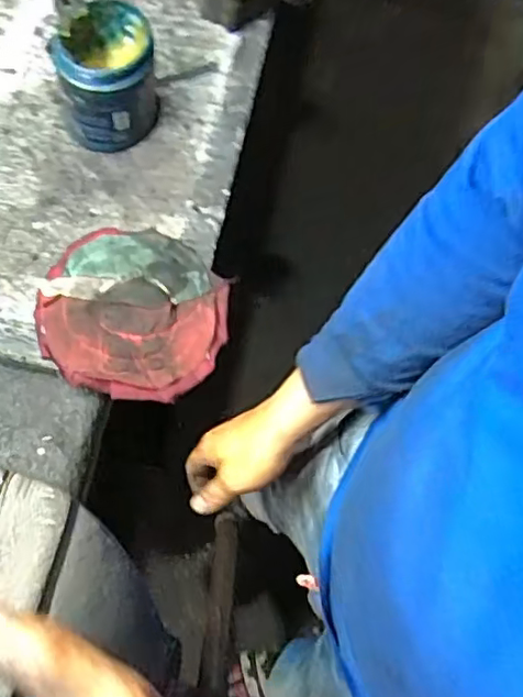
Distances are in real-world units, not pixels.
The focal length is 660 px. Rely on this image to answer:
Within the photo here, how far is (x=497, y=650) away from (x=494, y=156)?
0.916 ft

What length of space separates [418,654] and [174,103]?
0.555 m

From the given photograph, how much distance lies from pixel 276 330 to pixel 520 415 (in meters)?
1.607

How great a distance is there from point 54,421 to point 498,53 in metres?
1.764

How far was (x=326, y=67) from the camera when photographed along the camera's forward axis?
1.893m

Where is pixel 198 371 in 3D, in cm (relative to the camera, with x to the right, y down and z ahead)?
(-6.2, 2.2, 58.3)

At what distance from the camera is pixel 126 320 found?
0.578 metres

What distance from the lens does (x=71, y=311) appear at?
576 millimetres

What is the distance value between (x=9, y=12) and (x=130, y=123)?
236 millimetres

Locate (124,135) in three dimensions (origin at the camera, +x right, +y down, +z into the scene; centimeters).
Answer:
(-14.0, -20.5, 64.0)

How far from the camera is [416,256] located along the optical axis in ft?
1.602

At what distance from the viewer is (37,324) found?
0.573 metres

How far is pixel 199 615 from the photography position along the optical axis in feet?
4.124

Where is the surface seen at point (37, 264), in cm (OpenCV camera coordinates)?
(-21.6, -7.8, 59.9)

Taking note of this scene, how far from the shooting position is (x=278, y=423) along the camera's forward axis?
0.565 m

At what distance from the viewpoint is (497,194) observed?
43.7 centimetres

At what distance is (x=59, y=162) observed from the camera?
2.112 ft

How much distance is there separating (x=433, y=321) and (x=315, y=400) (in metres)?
0.107
